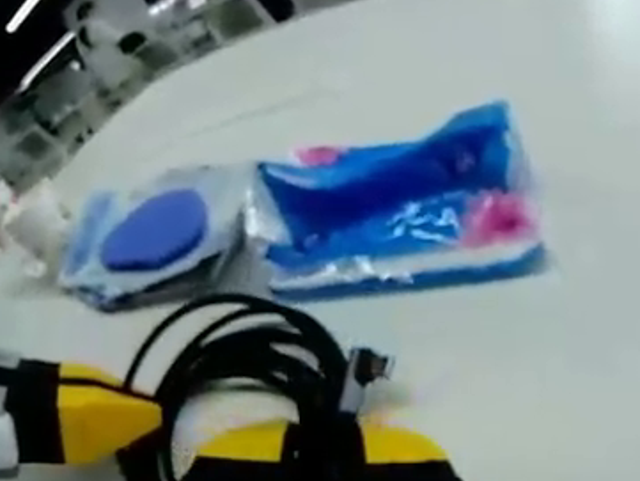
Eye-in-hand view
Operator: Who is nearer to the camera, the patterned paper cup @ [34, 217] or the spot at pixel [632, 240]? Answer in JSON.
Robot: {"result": "spot at pixel [632, 240]"}
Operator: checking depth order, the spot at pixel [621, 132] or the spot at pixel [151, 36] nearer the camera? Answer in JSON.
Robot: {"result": "spot at pixel [621, 132]"}
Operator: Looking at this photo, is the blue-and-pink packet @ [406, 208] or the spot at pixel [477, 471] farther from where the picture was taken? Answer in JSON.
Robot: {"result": "blue-and-pink packet @ [406, 208]"}
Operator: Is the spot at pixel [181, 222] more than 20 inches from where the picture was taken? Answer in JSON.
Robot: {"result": false}
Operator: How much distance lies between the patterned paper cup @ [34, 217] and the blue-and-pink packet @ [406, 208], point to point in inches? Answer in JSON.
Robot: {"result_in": 12.2}
